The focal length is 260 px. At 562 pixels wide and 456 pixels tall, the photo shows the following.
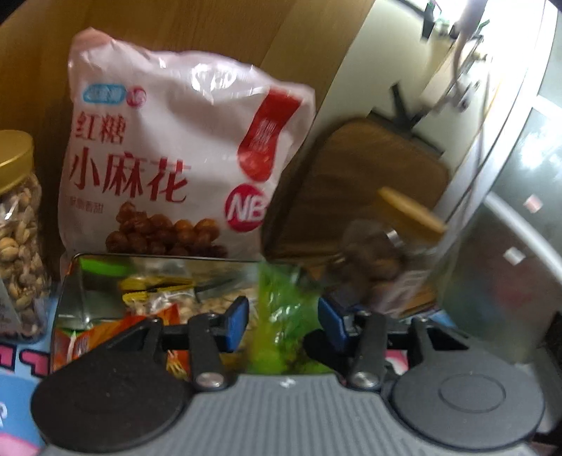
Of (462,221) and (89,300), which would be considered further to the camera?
(462,221)

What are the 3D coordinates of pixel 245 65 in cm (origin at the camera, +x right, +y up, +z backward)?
(-3.8, 16.1, -19.8)

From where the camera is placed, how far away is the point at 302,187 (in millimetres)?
321

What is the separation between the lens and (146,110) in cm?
14.5

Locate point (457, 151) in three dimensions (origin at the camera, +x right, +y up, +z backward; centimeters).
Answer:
(35.8, 18.9, -44.2)

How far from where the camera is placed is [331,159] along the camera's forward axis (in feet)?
1.004

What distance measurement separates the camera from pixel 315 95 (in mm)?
253

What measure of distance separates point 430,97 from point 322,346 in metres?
0.350

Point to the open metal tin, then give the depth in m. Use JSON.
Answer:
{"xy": [74, 291], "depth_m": 0.136}

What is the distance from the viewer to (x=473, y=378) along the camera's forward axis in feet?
0.158

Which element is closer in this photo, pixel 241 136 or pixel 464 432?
pixel 464 432

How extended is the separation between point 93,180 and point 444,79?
413 mm

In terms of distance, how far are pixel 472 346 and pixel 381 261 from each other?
0.617 ft

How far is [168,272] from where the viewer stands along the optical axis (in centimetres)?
19.4

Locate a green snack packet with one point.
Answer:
(281, 316)

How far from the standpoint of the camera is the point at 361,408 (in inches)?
1.87

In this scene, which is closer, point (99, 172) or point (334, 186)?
point (99, 172)

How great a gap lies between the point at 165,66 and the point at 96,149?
0.261 feet

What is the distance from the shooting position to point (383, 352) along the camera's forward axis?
0.235 feet
